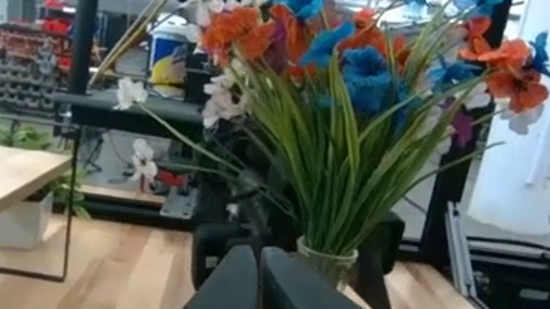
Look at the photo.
What is the depth value of the surface at (238, 285)? Reply in plain English.
The distance between the lens and the surface at (238, 285) is 8.2 cm.
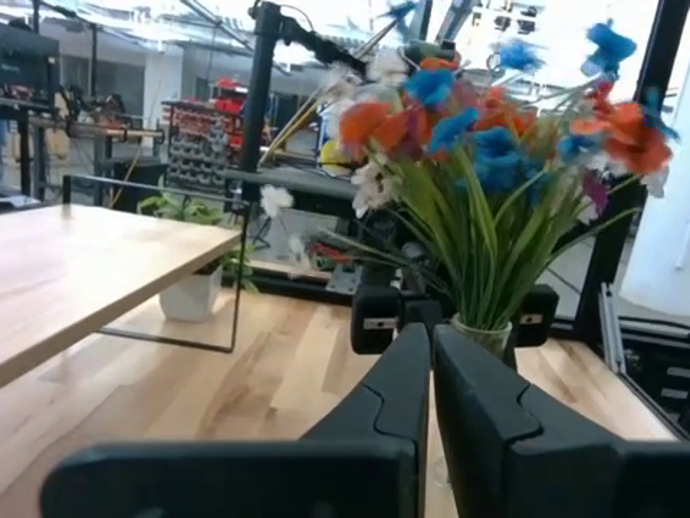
What is the depth value of the surface at (357, 307)? Reply in plain English.
The distance between the lens and the surface at (357, 307) is 39.1 cm.
